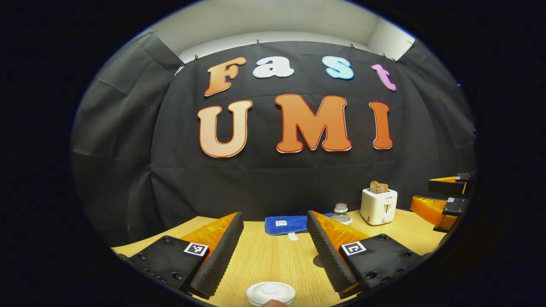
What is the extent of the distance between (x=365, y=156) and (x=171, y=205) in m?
1.110

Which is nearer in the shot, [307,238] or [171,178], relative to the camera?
[307,238]

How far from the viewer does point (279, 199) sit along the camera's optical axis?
25.05 inches

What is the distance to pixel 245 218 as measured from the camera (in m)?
0.652

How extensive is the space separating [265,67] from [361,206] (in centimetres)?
100.8

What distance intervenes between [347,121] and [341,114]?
0.160 ft

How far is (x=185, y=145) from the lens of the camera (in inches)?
24.78

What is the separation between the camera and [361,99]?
582mm

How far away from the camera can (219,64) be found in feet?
2.108

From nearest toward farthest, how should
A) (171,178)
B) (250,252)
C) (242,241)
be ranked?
(250,252) → (242,241) → (171,178)

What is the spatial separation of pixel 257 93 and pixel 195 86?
0.422 metres

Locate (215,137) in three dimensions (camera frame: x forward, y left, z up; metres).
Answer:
(0.638, 0.291, 0.113)

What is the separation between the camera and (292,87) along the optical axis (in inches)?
24.41

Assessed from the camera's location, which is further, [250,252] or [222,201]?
[222,201]

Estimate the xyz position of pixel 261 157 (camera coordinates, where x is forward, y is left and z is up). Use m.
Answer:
(0.638, 0.057, -0.002)

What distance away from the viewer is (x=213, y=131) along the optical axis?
0.639 m

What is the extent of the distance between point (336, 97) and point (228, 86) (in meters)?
0.581

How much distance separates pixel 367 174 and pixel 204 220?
2.976 feet

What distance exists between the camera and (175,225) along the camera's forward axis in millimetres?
577

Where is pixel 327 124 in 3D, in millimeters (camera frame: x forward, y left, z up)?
(595, -258, 175)

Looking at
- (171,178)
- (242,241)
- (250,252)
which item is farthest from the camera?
(171,178)

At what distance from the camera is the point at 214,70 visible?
64.4 cm

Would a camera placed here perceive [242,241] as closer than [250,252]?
No
